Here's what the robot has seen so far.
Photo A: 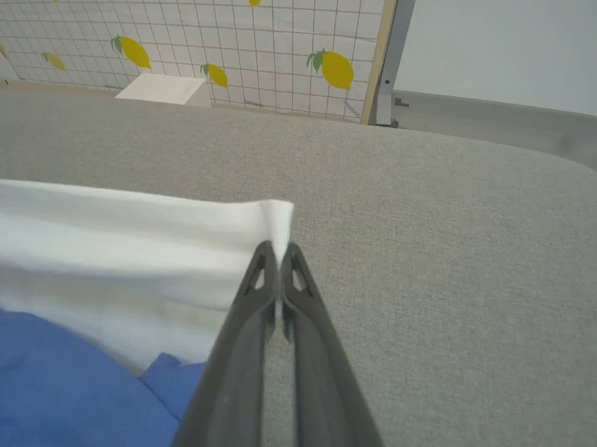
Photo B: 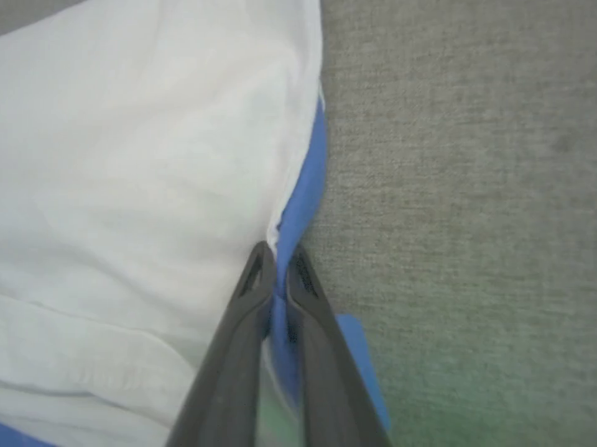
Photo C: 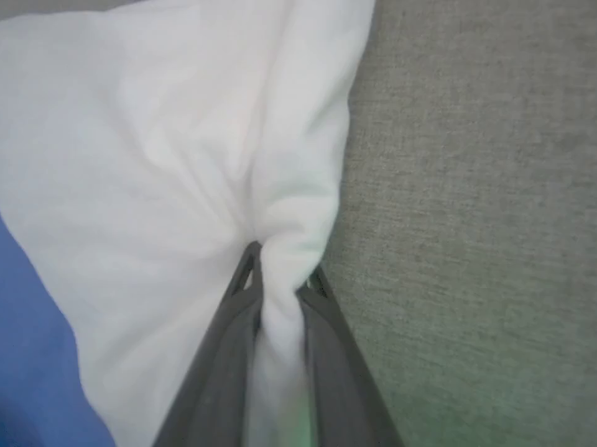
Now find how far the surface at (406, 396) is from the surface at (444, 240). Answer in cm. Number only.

4.5

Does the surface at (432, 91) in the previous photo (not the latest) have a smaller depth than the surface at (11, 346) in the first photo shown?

Yes

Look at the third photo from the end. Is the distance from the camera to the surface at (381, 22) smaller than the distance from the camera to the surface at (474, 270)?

No

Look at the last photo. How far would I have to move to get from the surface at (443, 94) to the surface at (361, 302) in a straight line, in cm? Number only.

7.1

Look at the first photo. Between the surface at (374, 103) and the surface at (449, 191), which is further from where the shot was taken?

surface at (374, 103)

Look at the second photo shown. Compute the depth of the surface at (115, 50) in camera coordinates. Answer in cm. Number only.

13.0

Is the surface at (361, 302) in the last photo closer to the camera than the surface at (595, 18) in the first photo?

Yes

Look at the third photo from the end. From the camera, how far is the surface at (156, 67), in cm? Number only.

88.4

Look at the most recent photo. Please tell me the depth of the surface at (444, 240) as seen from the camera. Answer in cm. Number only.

9.2

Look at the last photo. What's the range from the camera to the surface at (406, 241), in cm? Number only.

9.5

